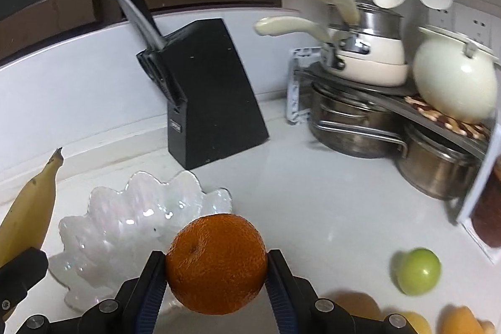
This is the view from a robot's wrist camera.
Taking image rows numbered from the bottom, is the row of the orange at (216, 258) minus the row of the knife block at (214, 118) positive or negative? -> negative
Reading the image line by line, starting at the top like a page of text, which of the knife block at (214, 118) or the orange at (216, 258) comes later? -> the orange
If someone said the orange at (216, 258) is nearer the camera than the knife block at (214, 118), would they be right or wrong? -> right
